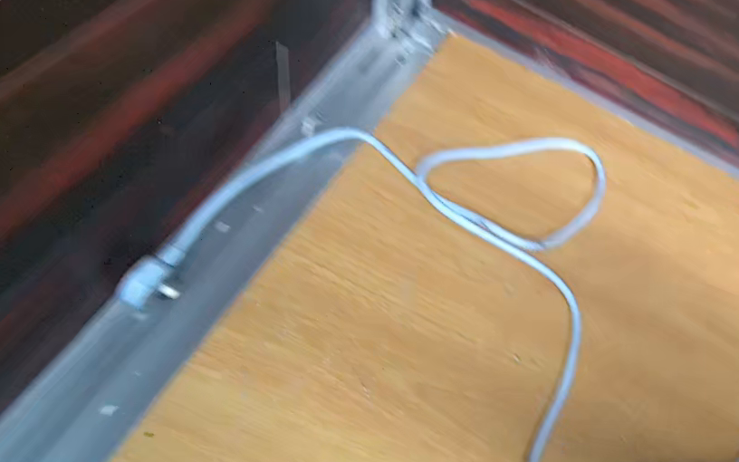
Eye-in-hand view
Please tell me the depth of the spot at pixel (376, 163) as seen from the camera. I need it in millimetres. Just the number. 559
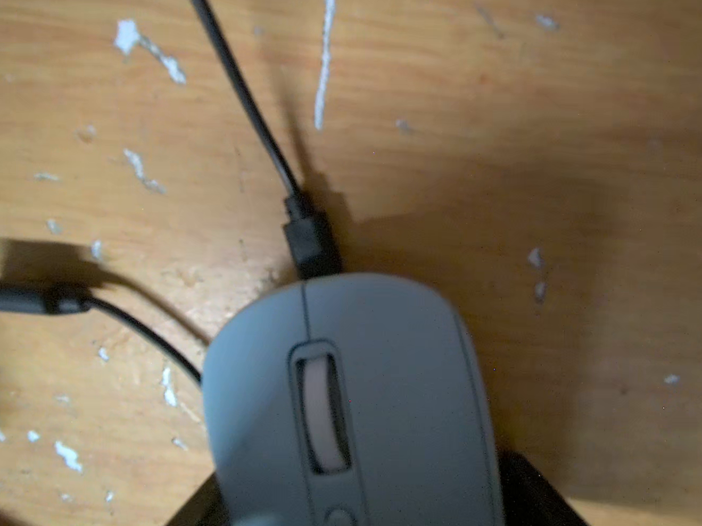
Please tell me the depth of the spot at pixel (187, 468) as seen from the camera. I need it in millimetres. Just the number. 107
